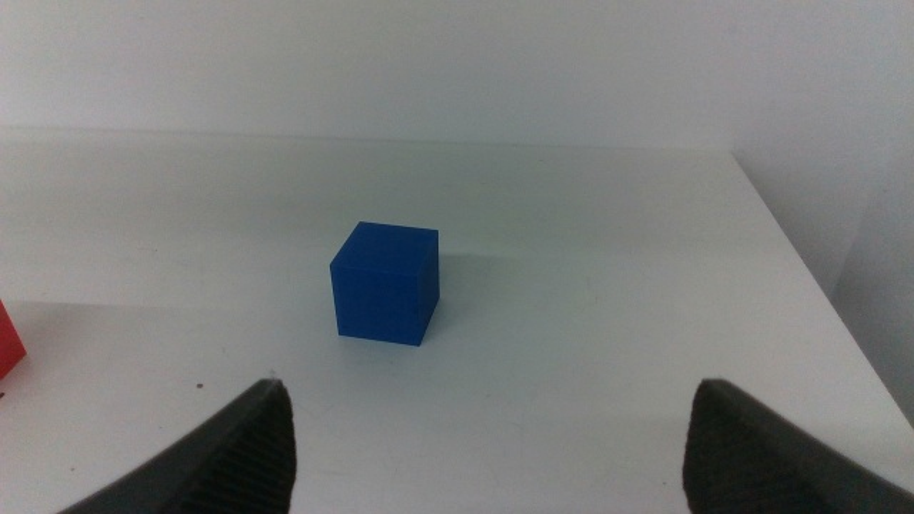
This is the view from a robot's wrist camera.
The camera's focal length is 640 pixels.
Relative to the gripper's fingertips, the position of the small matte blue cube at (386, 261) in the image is higher.
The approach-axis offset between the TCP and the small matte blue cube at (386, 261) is 9.2in.
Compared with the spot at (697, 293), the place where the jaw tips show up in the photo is lower.
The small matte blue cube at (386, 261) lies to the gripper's left.
